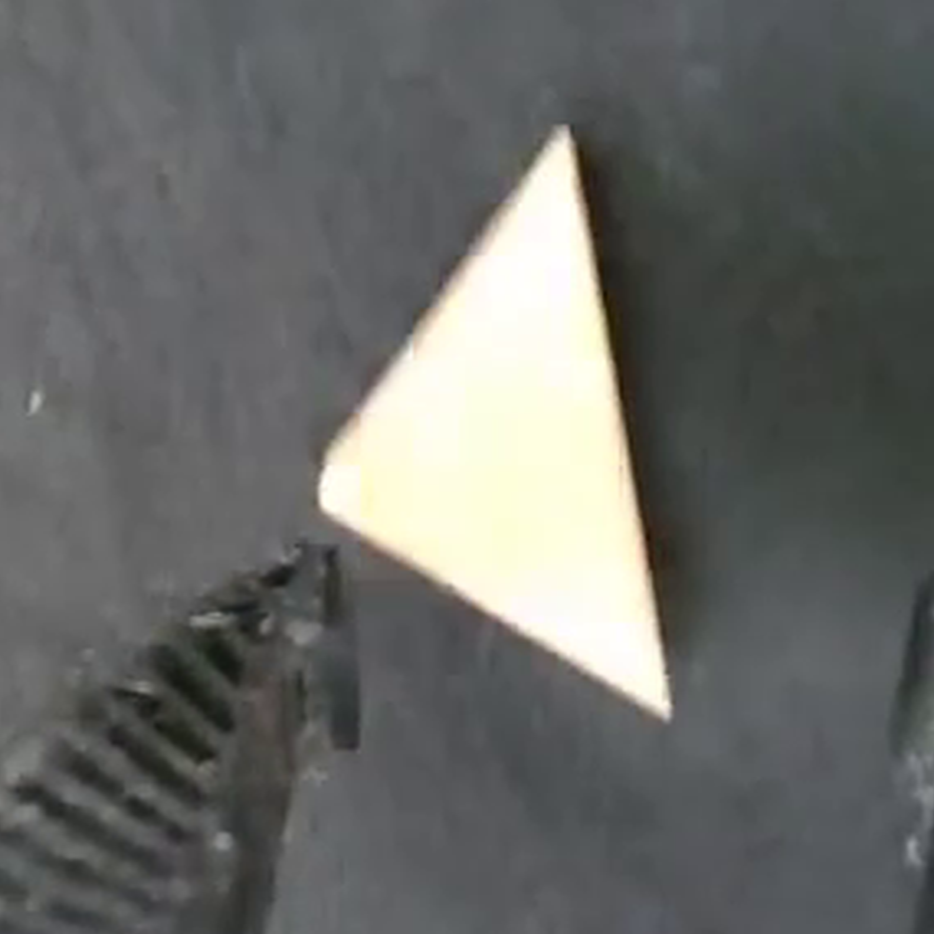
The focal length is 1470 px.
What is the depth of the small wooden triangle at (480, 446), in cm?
12.0
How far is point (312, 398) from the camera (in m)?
0.121
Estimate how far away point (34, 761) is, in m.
0.100
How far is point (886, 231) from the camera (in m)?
0.115
